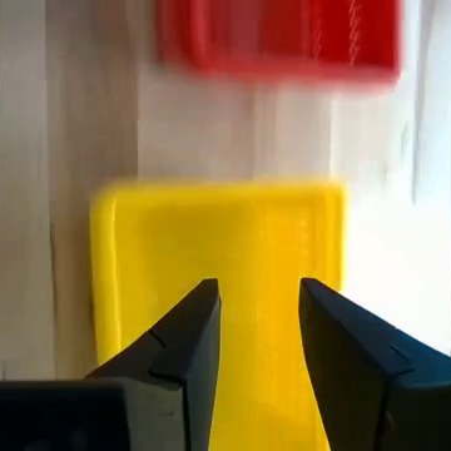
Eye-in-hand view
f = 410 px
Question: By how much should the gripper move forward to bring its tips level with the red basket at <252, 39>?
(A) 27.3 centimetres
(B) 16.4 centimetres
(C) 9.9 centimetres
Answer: (B)

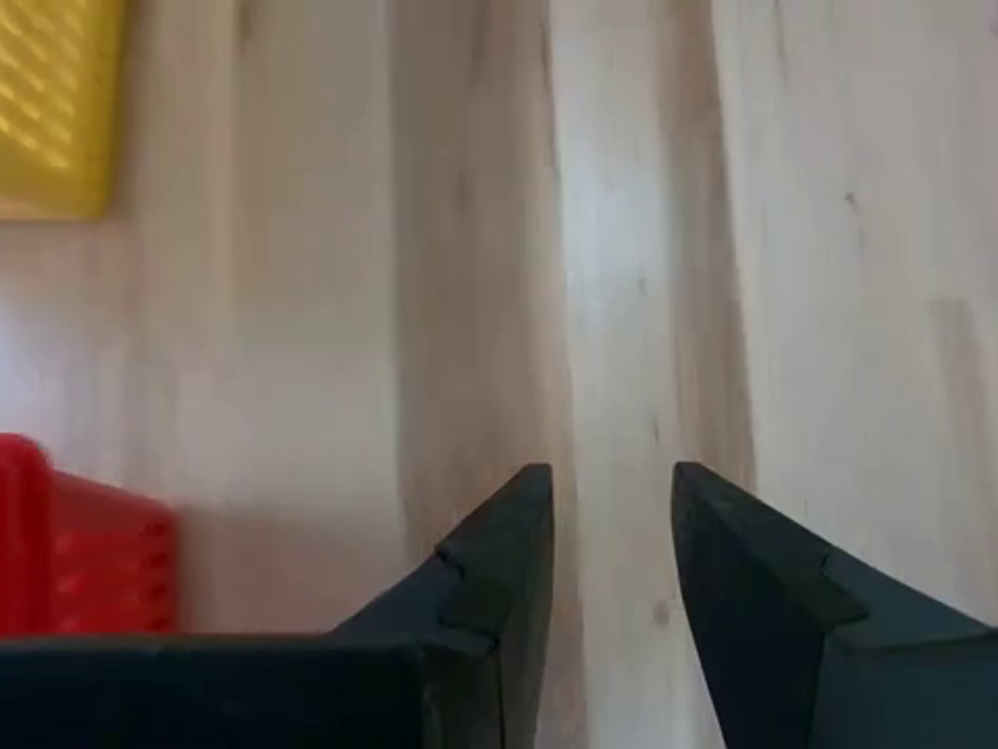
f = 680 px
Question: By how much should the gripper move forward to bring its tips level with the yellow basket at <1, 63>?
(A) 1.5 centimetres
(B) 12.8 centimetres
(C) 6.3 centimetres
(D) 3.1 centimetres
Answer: (C)

